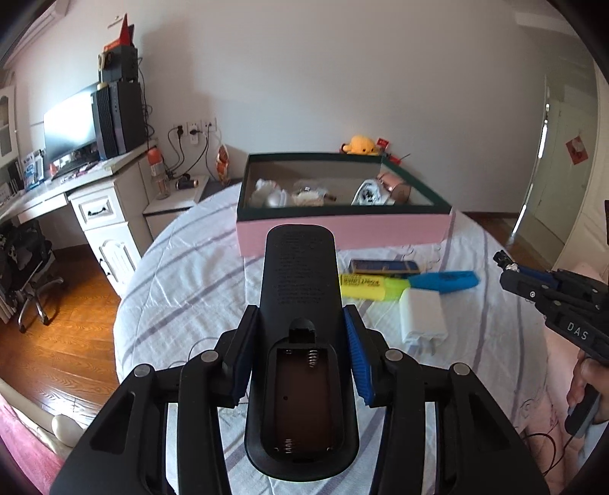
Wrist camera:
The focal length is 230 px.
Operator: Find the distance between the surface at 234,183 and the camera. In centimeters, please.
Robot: 126
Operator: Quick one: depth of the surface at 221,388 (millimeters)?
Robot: 63
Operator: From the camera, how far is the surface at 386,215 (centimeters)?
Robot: 26
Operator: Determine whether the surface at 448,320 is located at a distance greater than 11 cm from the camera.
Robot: yes
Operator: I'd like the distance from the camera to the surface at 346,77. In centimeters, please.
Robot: 107
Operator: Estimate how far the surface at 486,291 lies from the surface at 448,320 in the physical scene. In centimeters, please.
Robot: 9
